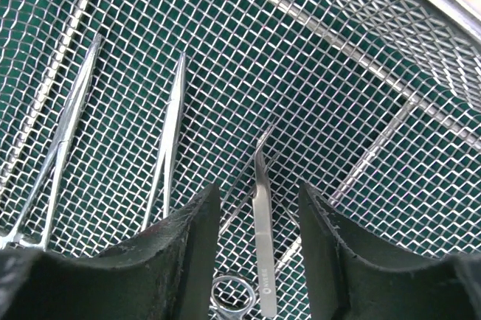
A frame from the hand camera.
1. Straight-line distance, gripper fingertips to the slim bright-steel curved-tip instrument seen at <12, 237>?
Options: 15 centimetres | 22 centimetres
15 centimetres
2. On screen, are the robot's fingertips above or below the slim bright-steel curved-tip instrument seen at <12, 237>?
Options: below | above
above
